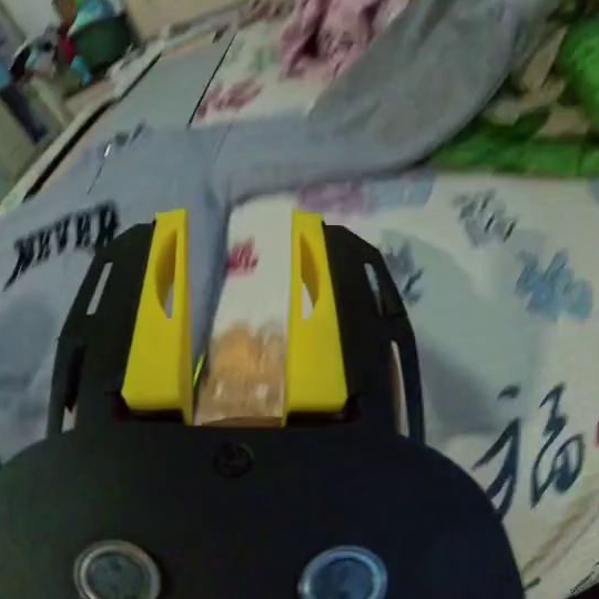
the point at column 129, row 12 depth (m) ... 1.86
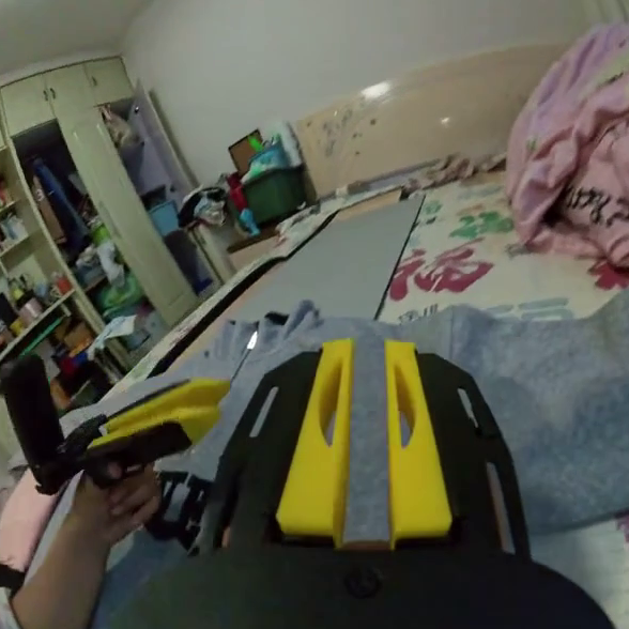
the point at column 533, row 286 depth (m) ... 0.49
